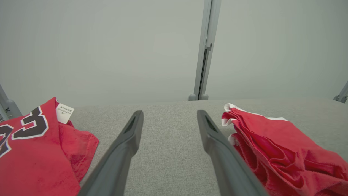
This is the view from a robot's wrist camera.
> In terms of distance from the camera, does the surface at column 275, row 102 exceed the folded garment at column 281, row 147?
Yes.
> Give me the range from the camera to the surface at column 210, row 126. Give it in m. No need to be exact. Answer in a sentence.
From the viewpoint of this photo, the surface at column 210, row 126 is 0.09m away.
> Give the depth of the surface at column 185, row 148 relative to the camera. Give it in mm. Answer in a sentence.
Seen from the camera, the surface at column 185, row 148 lies at a depth of 243mm.
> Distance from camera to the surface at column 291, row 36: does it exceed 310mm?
Yes.
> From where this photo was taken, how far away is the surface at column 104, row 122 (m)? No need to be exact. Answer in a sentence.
The surface at column 104, row 122 lies at roughly 0.31m from the camera.
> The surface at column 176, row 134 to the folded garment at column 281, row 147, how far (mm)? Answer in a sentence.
The estimated distance from the folded garment at column 281, row 147 to the surface at column 176, row 134 is 175mm.
